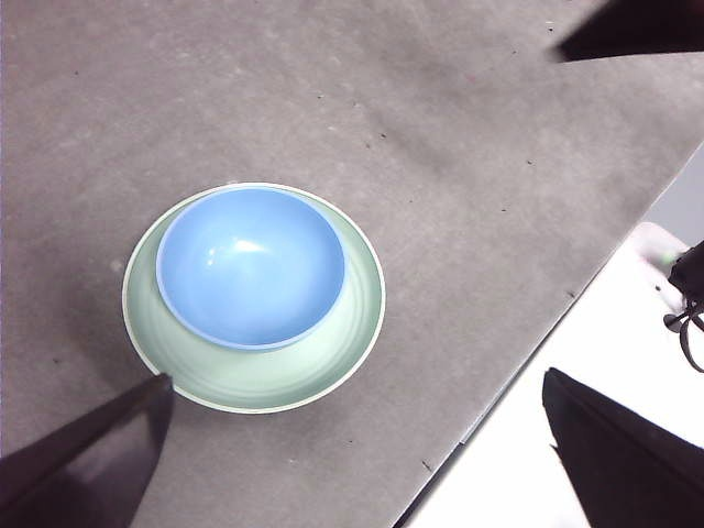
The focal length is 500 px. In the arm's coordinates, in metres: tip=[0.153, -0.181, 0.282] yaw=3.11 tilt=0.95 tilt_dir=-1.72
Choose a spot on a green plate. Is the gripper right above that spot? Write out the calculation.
Green plate: pixel (233, 380)
Going straight down, the gripper lands at: (303, 521)
Error right in the picture ≈ -0.058 m
Error up in the picture ≈ 0.091 m
Picture right, in the arm's axes = (cos(yaw), sin(yaw)) = (cos(3.11), sin(3.11)) = (-1.000, 0.032)
Picture up, in the arm's axes = (-sin(yaw), cos(yaw)) = (-0.032, -1.000)
Move = error right × picture right + error up × picture up = -0.058 × (-1.000, 0.032) + 0.091 × (-0.032, -1.000) = (0.055, -0.093) m
Target = tip + move = (0.153, -0.181) + (0.055, -0.093) = (0.208, -0.274) m
Length of the move = √(0.055² + (-0.093)²) = 0.108 m
Lined up (within 0.02 m)? 0.108 ≥ 0.02, so no
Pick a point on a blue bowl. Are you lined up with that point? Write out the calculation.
Blue bowl: pixel (250, 259)
Going straight down, the gripper lands at: (303, 521)
Error right in the picture ≈ -0.056 m
Error up in the picture ≈ 0.188 m
Picture right, in the arm's axes = (cos(yaw), sin(yaw)) = (cos(3.11), sin(3.11)) = (-1.000, 0.032)
Picture up, in the arm's axes = (-sin(yaw), cos(yaw)) = (-0.032, -1.000)
Move = error right × picture right + error up × picture up = -0.056 × (-1.000, 0.032) + 0.188 × (-0.032, -1.000) = (0.050, -0.190) m
Target = tip + move = (0.153, -0.181) + (0.050, -0.190) = (0.203, -0.371) m
Length of the move = √(0.050² + (-0.190)²) = 0.196 m
Lined up (within 0.02 m)? 0.196 ≥ 0.02, so no
